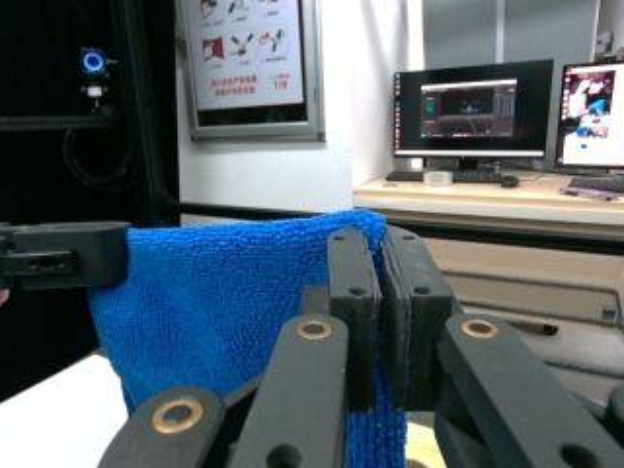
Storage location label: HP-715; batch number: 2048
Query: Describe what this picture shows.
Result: A dark gripper pinches a blue cloth whose other corner is held by a second gripper, with a desk, two monitors and a wall poster behind.
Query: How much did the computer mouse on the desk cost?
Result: Can't tell from the photo.
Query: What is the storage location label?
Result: HP-715
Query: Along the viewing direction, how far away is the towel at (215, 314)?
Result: 16.7 cm
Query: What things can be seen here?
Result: Grippers, blue cloth, monitors, keyboard, mouse, desk, roll of tape, wall poster.
